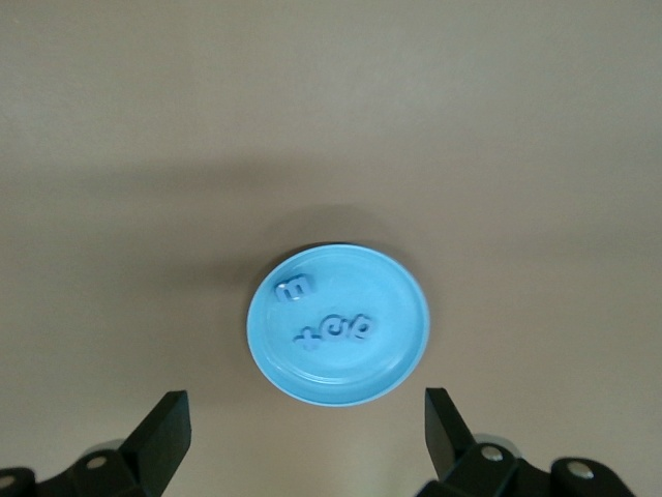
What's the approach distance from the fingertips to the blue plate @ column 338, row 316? 28.3 cm
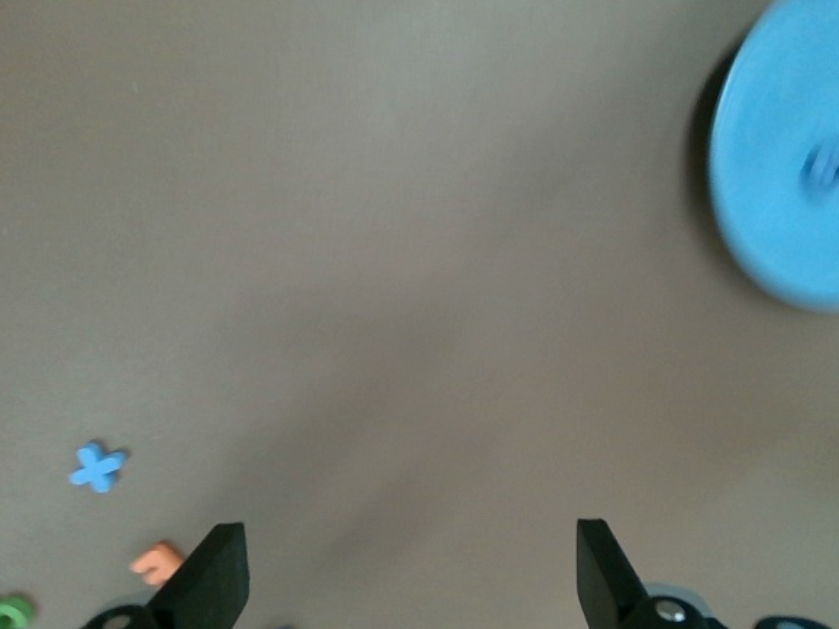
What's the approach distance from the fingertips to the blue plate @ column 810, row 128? 20.2 cm
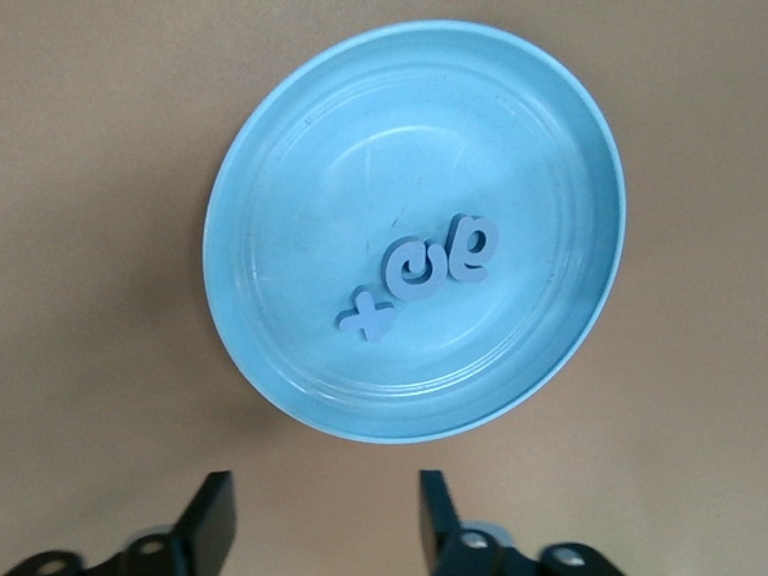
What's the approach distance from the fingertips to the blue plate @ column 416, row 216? 8.5 cm
